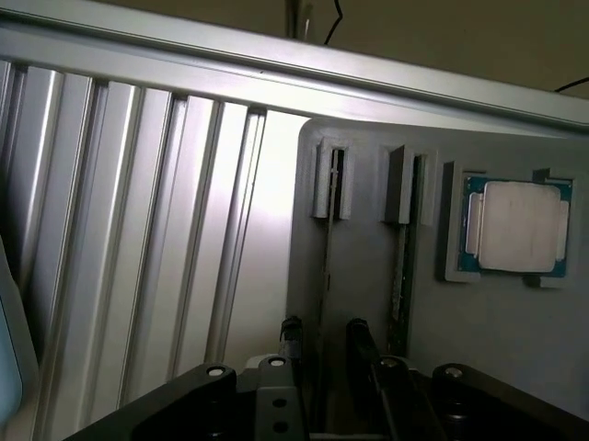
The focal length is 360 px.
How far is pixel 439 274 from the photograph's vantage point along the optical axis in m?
0.179

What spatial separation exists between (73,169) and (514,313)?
0.236 meters

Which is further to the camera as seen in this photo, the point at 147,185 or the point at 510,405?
the point at 147,185

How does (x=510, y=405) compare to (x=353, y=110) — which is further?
(x=353, y=110)

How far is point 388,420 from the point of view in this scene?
77 mm

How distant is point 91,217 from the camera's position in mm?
185

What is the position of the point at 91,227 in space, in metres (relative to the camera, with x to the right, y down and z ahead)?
(-0.104, 0.001, 0.185)

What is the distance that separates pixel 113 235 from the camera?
186 millimetres

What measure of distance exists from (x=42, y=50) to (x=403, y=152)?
0.185 m

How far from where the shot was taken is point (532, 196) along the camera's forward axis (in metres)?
0.168

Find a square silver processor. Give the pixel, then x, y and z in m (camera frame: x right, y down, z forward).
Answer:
(515, 225), at (0.103, 0.000, 0.167)

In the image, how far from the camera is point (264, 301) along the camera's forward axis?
0.616 feet

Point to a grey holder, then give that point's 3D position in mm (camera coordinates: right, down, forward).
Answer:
(360, 275), at (33, 25, 178)

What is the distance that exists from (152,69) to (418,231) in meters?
0.154

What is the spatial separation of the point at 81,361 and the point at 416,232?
0.180m

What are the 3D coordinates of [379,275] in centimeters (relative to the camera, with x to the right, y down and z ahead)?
(4.2, 2.5, 17.8)

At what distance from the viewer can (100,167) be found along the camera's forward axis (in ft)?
0.606

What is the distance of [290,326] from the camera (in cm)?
15.4

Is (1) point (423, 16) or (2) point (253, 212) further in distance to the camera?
(1) point (423, 16)
